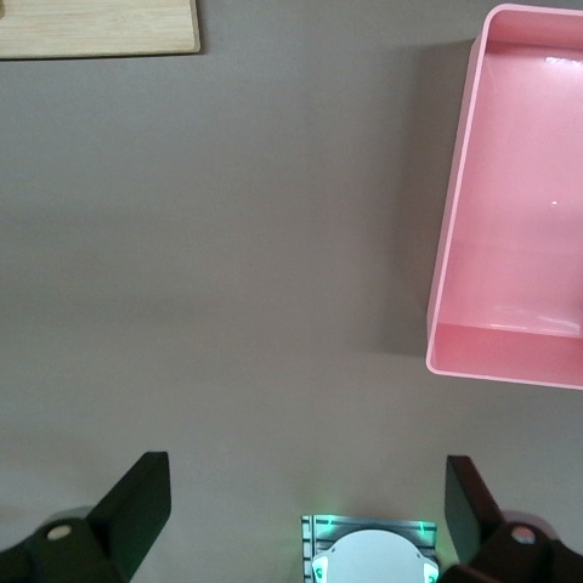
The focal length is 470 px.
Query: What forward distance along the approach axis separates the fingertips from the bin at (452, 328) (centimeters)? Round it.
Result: That'd be 38 cm.
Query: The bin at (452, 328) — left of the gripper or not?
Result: no
